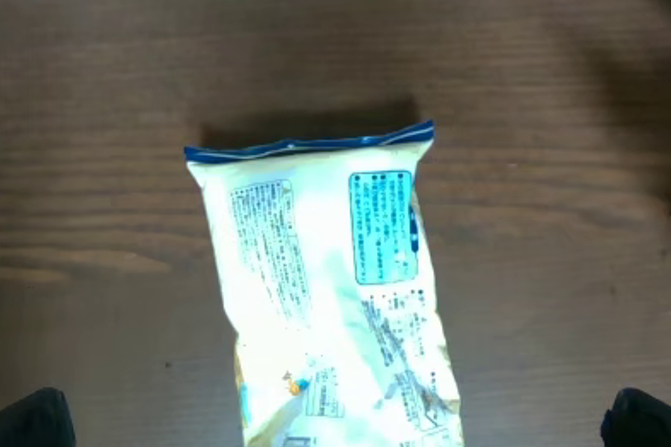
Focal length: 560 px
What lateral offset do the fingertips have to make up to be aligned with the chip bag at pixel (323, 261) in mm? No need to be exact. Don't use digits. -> left: five millimetres
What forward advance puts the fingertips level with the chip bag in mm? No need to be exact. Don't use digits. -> one hundred seventy-six millimetres
